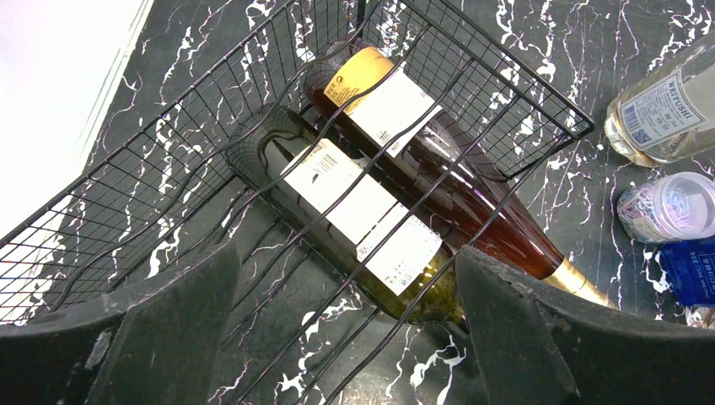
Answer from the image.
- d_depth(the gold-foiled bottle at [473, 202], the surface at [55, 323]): 22.7 cm.
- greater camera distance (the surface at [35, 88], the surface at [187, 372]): The surface at [35, 88].
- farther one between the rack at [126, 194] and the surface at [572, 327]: The rack at [126, 194].
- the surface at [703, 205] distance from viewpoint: 31.5 cm.
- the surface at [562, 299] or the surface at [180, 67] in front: The surface at [562, 299].
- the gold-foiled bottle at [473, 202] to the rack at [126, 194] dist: 31.4 cm.
